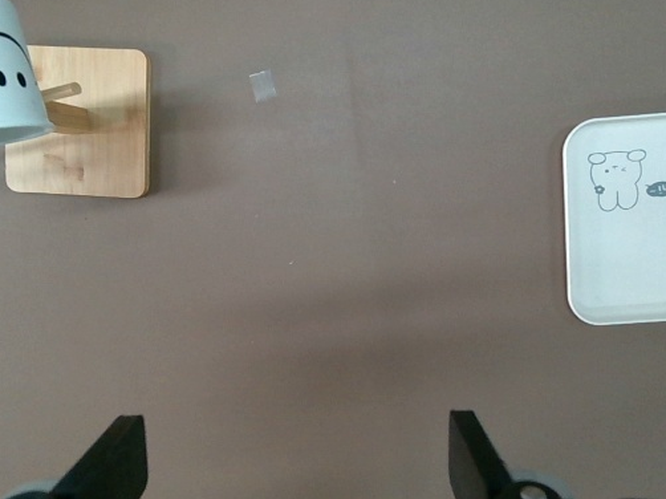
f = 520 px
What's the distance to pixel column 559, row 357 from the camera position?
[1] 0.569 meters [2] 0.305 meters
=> [1] 0.569 meters
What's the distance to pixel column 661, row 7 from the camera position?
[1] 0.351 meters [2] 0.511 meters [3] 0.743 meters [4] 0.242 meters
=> [2] 0.511 meters
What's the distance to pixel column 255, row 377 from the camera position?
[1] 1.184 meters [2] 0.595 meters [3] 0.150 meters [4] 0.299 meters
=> [2] 0.595 meters
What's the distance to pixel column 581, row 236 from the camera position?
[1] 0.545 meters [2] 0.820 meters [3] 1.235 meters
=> [1] 0.545 meters
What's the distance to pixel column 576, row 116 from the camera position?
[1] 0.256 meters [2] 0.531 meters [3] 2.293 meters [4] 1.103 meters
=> [2] 0.531 meters
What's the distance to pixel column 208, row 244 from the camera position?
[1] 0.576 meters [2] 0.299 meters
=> [1] 0.576 meters
